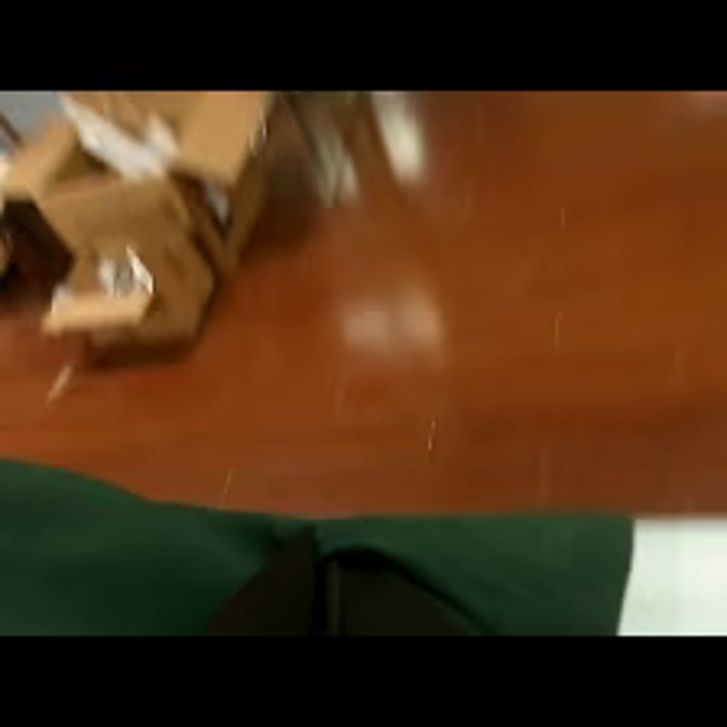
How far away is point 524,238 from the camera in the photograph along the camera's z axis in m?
0.889

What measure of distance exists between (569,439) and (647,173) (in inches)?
15.10

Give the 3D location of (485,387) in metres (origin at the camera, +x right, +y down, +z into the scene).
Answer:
(0.176, -0.017, 0.773)

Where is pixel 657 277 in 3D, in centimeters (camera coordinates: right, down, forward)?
(35.3, -13.1, 77.0)

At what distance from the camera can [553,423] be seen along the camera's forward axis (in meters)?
0.710

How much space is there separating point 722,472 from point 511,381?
0.710 feet

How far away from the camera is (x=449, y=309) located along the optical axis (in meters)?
0.864

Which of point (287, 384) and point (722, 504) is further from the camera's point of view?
point (287, 384)

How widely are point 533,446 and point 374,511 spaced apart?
16.4cm

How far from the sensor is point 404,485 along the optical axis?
735 millimetres

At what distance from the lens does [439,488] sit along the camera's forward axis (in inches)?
28.23

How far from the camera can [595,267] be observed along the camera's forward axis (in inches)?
32.02

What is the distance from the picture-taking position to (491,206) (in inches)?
37.39

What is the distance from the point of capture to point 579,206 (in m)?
0.886

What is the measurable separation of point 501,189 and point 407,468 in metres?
0.430

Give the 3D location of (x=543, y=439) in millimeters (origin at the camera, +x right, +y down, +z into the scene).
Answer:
(216, 33, 704)

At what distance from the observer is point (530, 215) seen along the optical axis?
90.9 centimetres

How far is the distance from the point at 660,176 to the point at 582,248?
0.428 ft

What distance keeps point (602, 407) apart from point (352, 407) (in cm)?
26.3

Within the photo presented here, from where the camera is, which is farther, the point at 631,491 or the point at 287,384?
the point at 287,384
